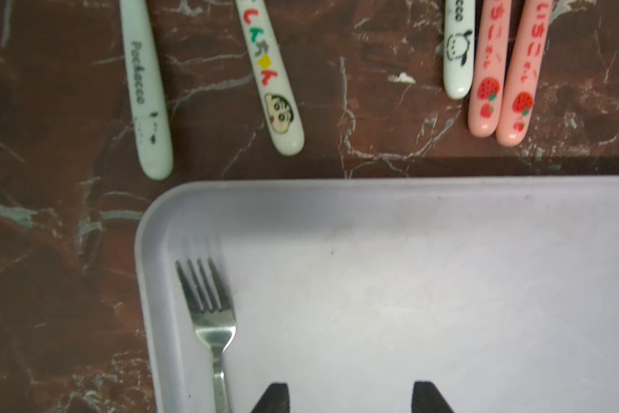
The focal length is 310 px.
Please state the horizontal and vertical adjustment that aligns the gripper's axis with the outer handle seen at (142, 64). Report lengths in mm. 92 millimetres left and 85 millimetres up
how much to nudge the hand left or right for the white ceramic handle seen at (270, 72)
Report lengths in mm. 37 millimetres left
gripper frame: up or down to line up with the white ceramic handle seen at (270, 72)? up
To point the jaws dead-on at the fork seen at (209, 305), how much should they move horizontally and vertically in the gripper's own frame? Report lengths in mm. 75 millimetres left and 23 millimetres down
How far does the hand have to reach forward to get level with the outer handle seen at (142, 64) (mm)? 89 millimetres
